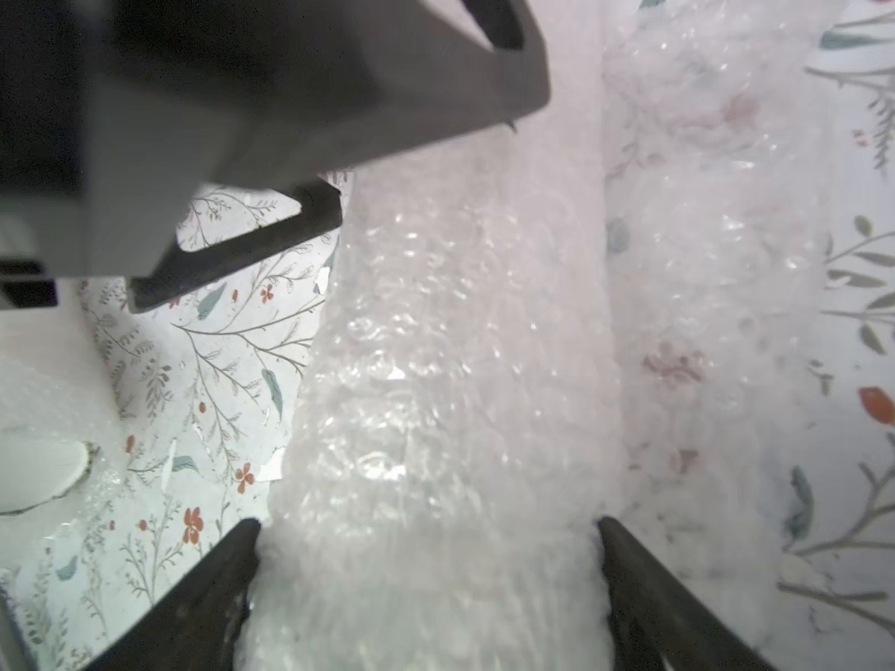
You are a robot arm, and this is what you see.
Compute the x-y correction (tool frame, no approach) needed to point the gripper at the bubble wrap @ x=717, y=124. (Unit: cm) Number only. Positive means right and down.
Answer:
(10.9, -8.9)
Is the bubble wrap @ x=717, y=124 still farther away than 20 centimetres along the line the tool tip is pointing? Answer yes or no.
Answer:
No.
